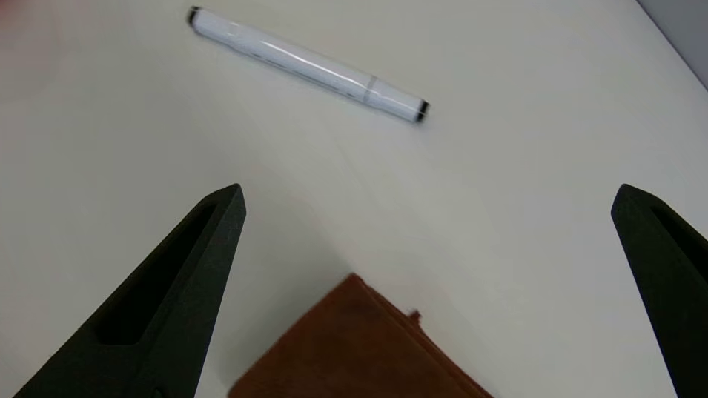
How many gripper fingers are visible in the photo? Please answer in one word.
Two

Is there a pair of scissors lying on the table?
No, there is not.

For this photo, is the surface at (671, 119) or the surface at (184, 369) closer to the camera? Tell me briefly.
The surface at (184, 369) is nearer.

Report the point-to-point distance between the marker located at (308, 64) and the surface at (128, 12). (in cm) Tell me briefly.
I get 12.2 cm.

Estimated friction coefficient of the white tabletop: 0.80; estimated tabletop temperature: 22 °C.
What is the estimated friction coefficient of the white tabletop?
The estimated friction coefficient of the white tabletop is 0.80.

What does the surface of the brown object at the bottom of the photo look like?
It has a soft, slightly mottled surface.

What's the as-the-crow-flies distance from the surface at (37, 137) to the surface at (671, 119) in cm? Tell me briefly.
Somewhere around 41.0 cm.

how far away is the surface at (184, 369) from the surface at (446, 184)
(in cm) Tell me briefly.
23.5 cm

